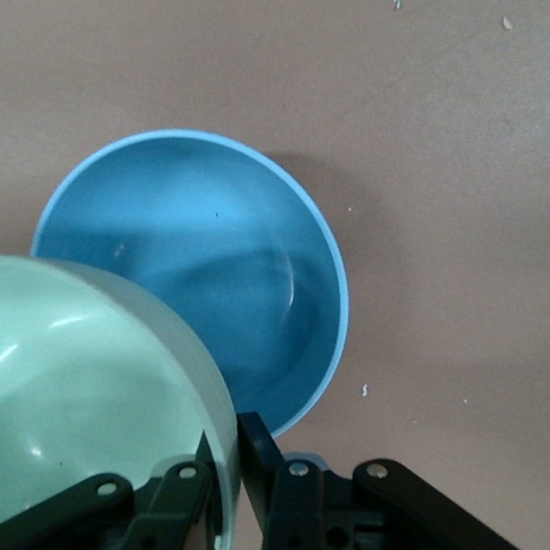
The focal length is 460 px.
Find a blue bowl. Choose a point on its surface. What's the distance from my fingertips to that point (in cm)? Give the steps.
Where the fingertips would meet: pixel (239, 434), depth ≈ 16.4 cm
Blue bowl: pixel (200, 283), depth ≈ 22.6 cm
Ahead = object depth − fingertip depth = 22.6 − 16.4 = 6.2 cm
Right of the fingertips ≈ -2.3 cm
Down from the fingertips ≈ -5.2 cm
Total distance = √(ahead² + right² + down²) = √(6.2² + (-2.3)² + (-5.2)²) = 8.4 cm
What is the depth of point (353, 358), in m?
0.227
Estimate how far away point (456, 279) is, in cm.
21.1
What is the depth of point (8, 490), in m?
0.169
